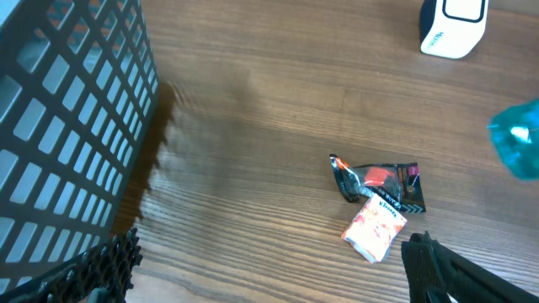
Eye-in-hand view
Q1. Tell me which way, left or right, the TCP should go for the packet seen at (379, 222). Tell me briefly.
A1. The packet seen at (379, 222) lies to the gripper's right.

Q2. What depth does the camera see the packet seen at (379, 222) at? Tell me briefly.
A2. Looking through the camera, the packet seen at (379, 222) is about 34.7 centimetres away.

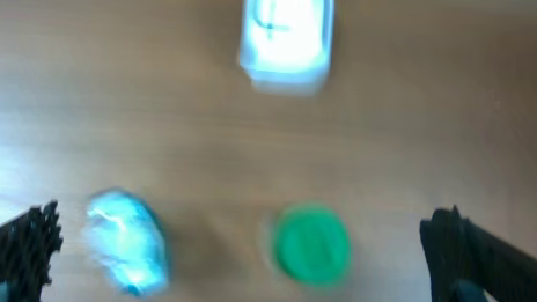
Q3. Tell me which way, left or right, the TCP should go for the round green lid. Tell me briefly.
A3. The round green lid lies to the gripper's right.

Q4. What depth does the camera see the round green lid at? Tell me briefly.
A4. Looking through the camera, the round green lid is about 32.8 centimetres away.

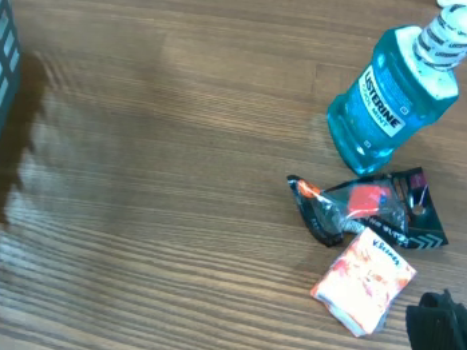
Q5. Tell me which way, left or right, the TCP should go for the mouthwash bottle. Tell me briefly.
A5. The mouthwash bottle lies to the gripper's right.

Q6. What depth does the camera see the packet seen at (371, 274) at? Tell me briefly.
A6. Looking through the camera, the packet seen at (371, 274) is about 34.8 centimetres away.

